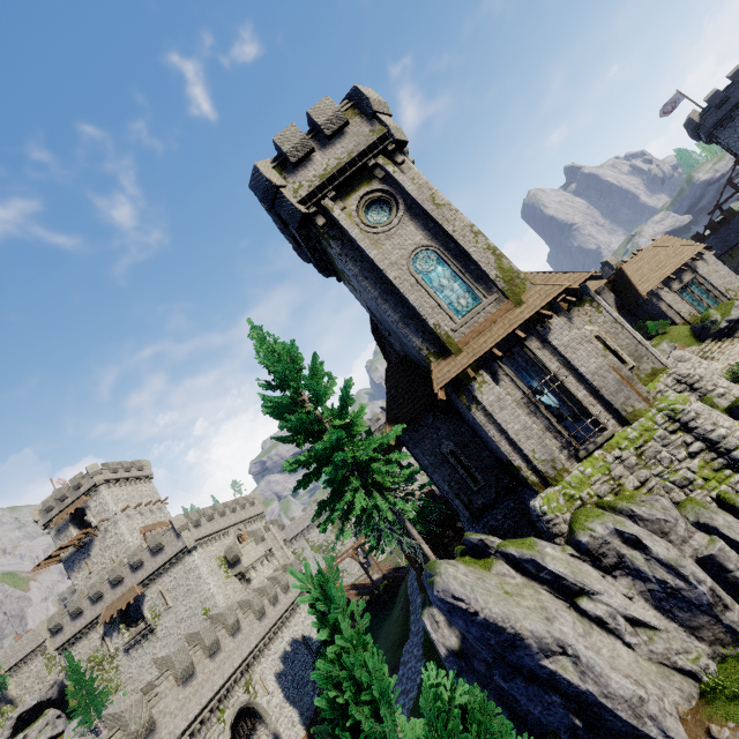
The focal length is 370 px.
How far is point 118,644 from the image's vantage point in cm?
4231

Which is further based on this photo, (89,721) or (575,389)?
(89,721)

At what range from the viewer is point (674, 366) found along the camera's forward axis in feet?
56.5

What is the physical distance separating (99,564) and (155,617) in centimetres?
1456

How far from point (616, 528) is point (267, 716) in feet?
96.4

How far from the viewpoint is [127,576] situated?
43281 mm

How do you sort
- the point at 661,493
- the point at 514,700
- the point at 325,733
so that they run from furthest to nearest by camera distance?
1. the point at 325,733
2. the point at 514,700
3. the point at 661,493

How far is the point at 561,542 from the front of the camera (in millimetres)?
13242

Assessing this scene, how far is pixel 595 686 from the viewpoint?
392 inches

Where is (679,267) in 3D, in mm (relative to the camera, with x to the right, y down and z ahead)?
(26955, -8885, 32125)

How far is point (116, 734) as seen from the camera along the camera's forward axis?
18.4 meters

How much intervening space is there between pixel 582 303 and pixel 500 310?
5.68 meters

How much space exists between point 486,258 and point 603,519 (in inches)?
445

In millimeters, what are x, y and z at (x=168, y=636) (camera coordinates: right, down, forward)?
(-22716, 30136, 41656)

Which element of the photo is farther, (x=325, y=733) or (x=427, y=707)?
(x=325, y=733)

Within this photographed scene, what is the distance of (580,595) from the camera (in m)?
11.8

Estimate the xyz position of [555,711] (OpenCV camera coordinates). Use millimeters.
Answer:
(5429, 9968, 10758)

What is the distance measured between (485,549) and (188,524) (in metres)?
42.4

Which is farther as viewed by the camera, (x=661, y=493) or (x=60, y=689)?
(x=60, y=689)

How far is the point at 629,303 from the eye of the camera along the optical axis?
34188 millimetres

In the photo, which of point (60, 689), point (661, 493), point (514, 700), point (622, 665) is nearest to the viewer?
point (622, 665)

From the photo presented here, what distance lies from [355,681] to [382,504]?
29.3 feet

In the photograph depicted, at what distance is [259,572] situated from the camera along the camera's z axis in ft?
154
